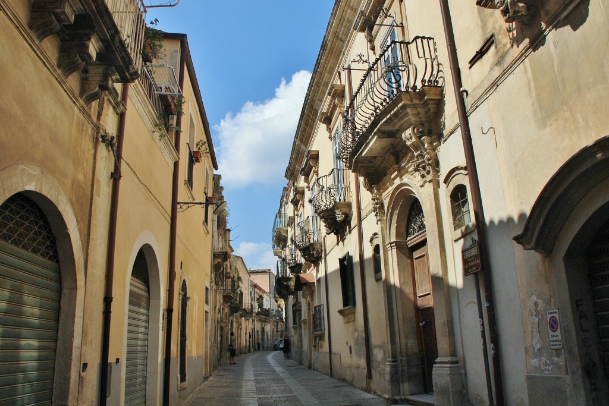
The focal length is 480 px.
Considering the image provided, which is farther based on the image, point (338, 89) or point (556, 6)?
point (338, 89)

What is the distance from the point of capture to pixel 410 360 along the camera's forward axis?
951 cm

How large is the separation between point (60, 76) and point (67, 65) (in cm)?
18

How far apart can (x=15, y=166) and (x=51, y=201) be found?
764 millimetres

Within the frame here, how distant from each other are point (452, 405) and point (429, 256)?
242cm

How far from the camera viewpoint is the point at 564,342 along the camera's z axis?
4879mm

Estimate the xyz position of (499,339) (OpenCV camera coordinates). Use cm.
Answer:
(250, 175, 618)

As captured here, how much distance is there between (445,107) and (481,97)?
1.30 m

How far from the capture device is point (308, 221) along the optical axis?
2008 centimetres

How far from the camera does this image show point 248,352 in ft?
187

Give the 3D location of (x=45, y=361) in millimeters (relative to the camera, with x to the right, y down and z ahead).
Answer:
(-2615, 1597, 4852)

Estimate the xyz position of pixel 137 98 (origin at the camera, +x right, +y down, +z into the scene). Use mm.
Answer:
(-2707, -1683, 7770)

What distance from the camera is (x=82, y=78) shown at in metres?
5.43

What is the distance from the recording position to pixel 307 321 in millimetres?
21578

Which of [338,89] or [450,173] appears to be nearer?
[450,173]

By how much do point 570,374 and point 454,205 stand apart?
11.1ft

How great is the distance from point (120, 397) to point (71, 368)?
1.96 metres

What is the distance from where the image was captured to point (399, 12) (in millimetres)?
9672

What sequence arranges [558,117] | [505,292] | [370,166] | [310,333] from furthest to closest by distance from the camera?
[310,333] > [370,166] > [505,292] > [558,117]

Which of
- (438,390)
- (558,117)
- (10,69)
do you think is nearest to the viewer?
(10,69)

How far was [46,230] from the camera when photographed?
491 cm

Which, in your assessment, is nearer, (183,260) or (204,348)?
(183,260)

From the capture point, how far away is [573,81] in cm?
469
